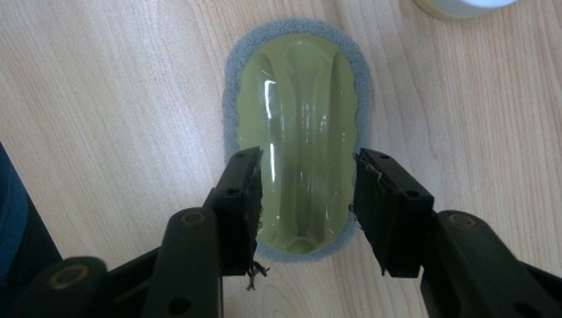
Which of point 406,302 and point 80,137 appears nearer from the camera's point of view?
point 80,137

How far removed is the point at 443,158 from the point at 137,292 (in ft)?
0.609

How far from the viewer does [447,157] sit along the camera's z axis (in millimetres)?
185

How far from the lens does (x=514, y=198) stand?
19.3 centimetres

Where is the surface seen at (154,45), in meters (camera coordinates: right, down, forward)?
(-0.072, -0.064, 0.163)

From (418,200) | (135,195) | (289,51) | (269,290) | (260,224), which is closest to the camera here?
(418,200)

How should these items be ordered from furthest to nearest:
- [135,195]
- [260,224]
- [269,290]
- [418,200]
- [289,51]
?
[269,290]
[135,195]
[260,224]
[289,51]
[418,200]

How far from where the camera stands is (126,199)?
184mm

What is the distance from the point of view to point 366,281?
20.4cm

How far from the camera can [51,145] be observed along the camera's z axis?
0.174 meters

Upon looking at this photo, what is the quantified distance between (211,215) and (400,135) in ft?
0.476

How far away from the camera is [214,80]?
16.9 centimetres

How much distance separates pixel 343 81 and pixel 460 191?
11.7 cm

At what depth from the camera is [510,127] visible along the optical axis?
18.1cm

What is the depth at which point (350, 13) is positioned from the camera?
163 mm

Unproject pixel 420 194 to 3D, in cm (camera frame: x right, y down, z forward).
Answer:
(3.6, 0.9, 7.3)

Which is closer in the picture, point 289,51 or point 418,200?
point 418,200

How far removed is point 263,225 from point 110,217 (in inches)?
4.16

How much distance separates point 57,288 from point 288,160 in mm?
100

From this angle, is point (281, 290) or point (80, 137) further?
point (281, 290)

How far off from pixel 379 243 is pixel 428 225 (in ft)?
0.050

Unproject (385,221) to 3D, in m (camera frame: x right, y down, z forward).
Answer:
(0.029, 0.018, 0.081)

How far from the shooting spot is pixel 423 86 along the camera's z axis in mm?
174
